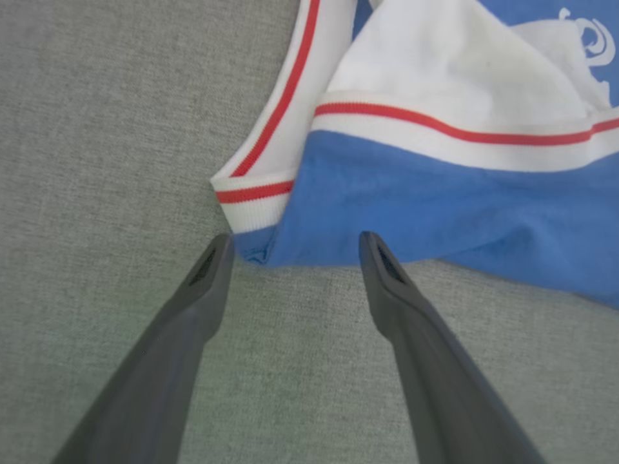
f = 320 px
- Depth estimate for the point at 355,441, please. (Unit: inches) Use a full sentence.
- From the lens, the point at 355,441 is about 5.2in away.
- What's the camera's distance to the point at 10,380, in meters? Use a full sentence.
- The range from the camera to the point at 10,380 is 0.102m.
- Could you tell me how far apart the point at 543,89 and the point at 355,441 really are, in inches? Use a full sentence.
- The vector from the point at 543,89 to the point at 355,441 has a length of 6.7in.
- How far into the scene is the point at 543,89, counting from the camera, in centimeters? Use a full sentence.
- In this image, the depth of the point at 543,89 is roughly 14.0cm.
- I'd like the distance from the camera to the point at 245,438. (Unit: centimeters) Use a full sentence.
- In this image, the depth of the point at 245,438 is roughly 12.0cm.
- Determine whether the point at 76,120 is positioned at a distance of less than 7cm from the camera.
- no
